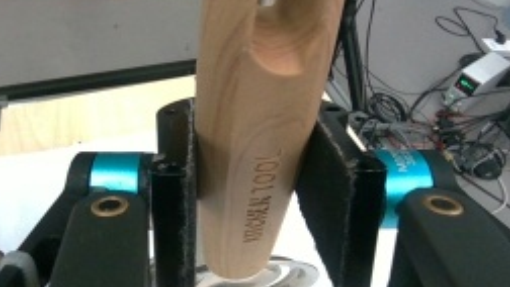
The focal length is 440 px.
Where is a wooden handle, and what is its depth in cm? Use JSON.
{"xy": [266, 45], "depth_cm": 8.3}
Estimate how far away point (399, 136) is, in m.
1.377
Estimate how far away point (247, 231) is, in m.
0.112
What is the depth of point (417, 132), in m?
1.423
